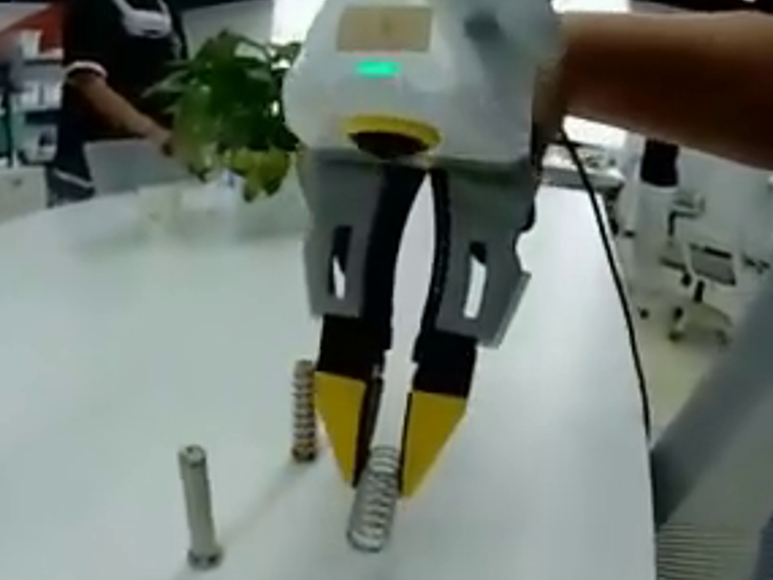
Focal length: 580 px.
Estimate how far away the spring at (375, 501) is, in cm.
23.0
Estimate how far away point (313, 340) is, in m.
0.489
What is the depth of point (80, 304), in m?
0.554
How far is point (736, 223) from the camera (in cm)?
341.4
